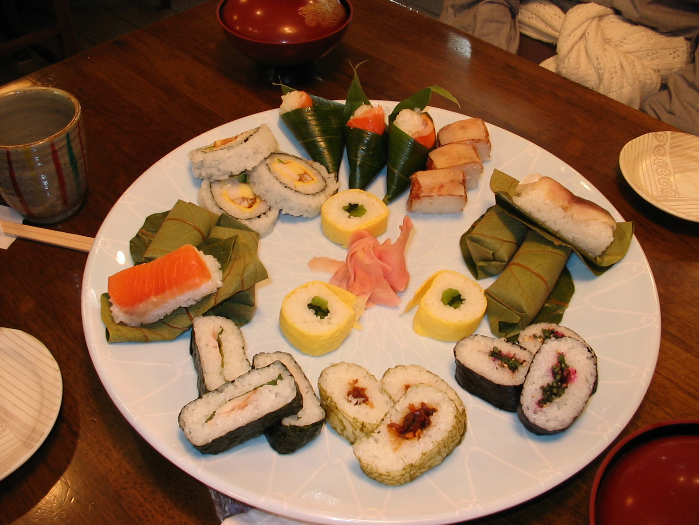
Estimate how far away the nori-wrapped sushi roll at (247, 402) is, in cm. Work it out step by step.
Edges: (186, 438), (294, 381)
Physical span ≈ 6.6 cm
Span in the image = √((294 - 186)² + (438 - 381)²) = 122 px
Focal length ≈ 670 px
Depth = focal length × physical span / span in the image = 670 × 6.6 / 122 = 36.2 cm
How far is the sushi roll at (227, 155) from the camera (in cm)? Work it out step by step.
Edges: (192, 170), (275, 140)
Physical span ≈ 6.6 cm
Span in the image = √((275 - 192)² + (170 - 140)²) = 88 px
Depth = focal length × physical span / span in the image = 670 × 6.6 / 88 = 50.2 cm
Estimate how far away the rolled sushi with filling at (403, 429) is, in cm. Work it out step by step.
Edges: (448, 394), (369, 477)
Physical span ≈ 6.1 cm
Span in the image = √((448 - 369)² + (477 - 394)²) = 115 px
Depth = focal length × physical span / span in the image = 670 × 6.1 / 115 = 35.5 cm
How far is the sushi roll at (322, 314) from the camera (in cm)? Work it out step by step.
Edges: (279, 319), (356, 319)
Physical span ≈ 4.9 cm
Span in the image = 356 - 279 = 77 px
Depth = focal length × physical span / span in the image = 670 × 4.9 / 77 = 42.6 cm
